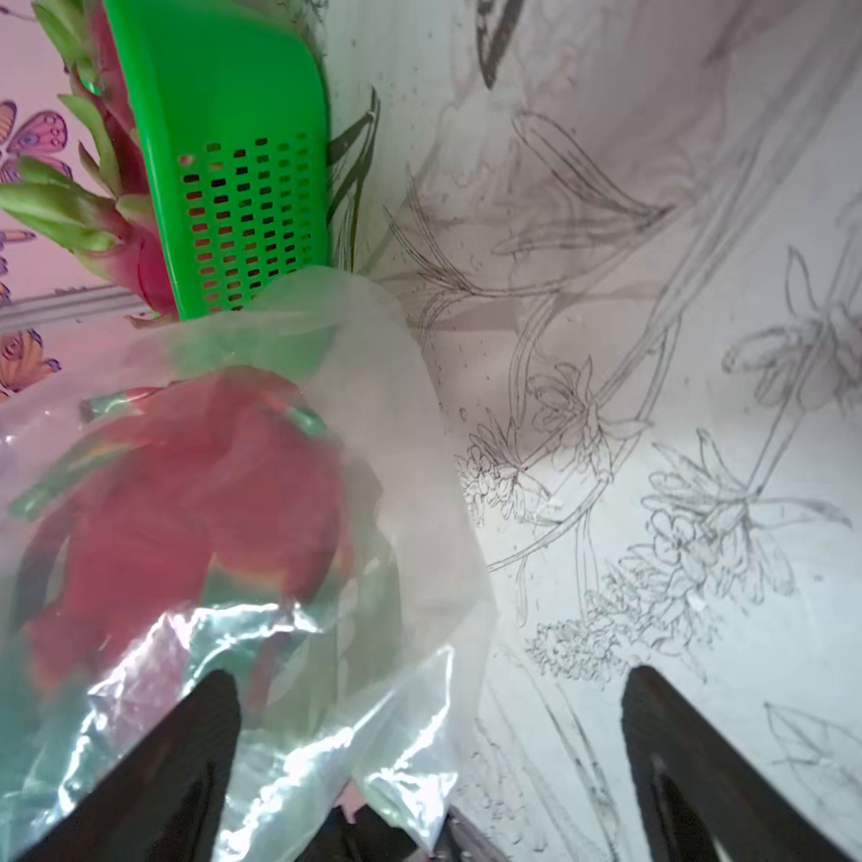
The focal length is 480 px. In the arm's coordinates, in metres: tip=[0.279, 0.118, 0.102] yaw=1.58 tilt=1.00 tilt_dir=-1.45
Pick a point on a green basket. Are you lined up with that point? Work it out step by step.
Green basket: pixel (225, 87)
Spot straight below the gripper: (712, 511)
Offset right in the image: about -0.221 m
Offset up in the image: about 0.098 m
Image right, in the arm's axes = (cos(yaw), sin(yaw)) = (cos(1.58), sin(1.58)) = (-0.009, 1.000)
Image up, in the arm's axes = (-sin(yaw), cos(yaw)) = (-1.000, -0.009)
Move = offset right * image right + offset up * image up = -0.221 * (-0.009, 1.000) + 0.098 * (-1.000, -0.009) = (-0.096, -0.222) m
Target = tip + move = (0.279, 0.118) + (-0.096, -0.222) = (0.183, -0.104) m
Distance to move = sqrt((-0.096)^2 + (-0.222)^2) = 0.242 m
Lined up (within 0.02 m)? 0.242 >= 0.02, so no
